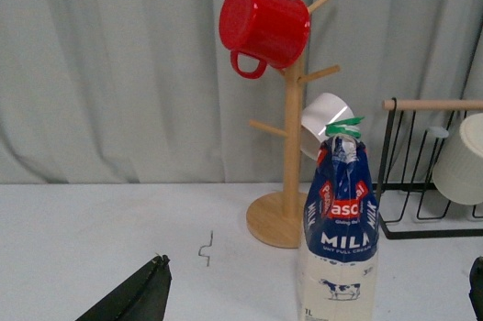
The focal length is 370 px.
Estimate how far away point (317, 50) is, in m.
0.487
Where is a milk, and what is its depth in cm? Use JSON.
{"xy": [341, 233], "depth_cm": 30.2}
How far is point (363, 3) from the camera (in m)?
0.456
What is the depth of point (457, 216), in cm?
54.2
